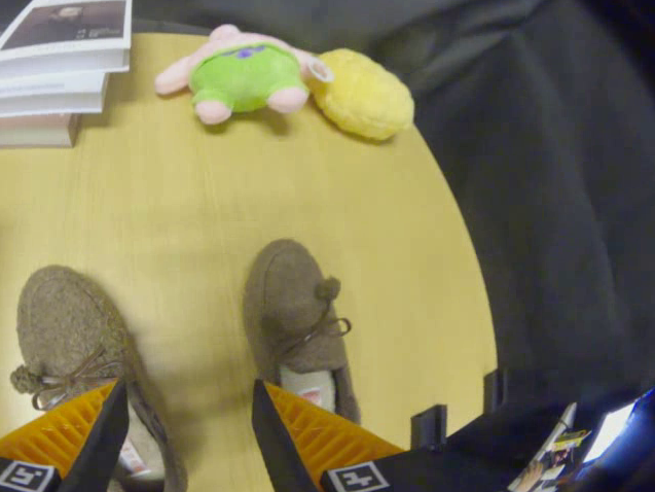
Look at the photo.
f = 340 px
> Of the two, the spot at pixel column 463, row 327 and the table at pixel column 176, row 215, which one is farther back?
The spot at pixel column 463, row 327.
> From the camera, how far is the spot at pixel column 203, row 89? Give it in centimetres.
Roughly 33.5 cm.
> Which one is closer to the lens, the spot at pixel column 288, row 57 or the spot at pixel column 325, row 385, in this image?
The spot at pixel column 325, row 385.
